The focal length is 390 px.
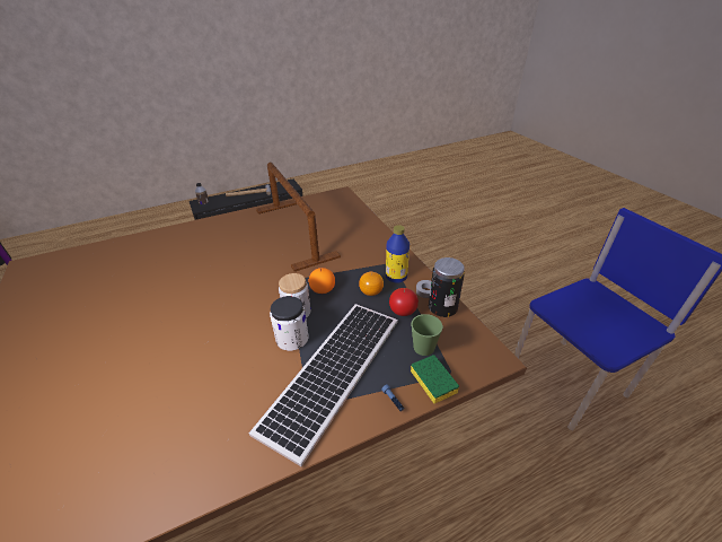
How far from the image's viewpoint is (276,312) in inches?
36.04

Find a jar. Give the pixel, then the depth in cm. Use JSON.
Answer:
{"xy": [446, 287], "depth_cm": 98.8}

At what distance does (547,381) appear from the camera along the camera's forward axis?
200.3 cm

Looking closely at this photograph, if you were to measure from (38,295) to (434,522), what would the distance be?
1.569 metres

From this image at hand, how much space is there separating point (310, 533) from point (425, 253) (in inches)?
75.77

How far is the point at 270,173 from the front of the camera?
1.445 metres

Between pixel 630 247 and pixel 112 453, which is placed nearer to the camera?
pixel 112 453

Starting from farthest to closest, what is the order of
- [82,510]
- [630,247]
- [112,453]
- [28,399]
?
[630,247] → [28,399] → [112,453] → [82,510]

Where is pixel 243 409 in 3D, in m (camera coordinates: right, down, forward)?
(-0.256, 0.301, 0.849)

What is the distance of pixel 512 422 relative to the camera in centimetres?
182.6

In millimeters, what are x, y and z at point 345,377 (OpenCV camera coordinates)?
(-35, 243, 889)

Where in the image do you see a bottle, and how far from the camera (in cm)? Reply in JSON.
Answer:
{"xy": [397, 255], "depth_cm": 111.3}

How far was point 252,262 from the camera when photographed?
1266 millimetres

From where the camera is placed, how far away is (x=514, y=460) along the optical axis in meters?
1.690

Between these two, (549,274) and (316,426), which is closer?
(316,426)

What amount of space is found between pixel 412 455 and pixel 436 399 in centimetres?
102.4

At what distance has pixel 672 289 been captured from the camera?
1587 mm

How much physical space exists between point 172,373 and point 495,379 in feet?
2.492

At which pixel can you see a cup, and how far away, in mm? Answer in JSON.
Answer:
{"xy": [428, 329], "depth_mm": 972}

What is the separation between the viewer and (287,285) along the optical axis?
998 mm
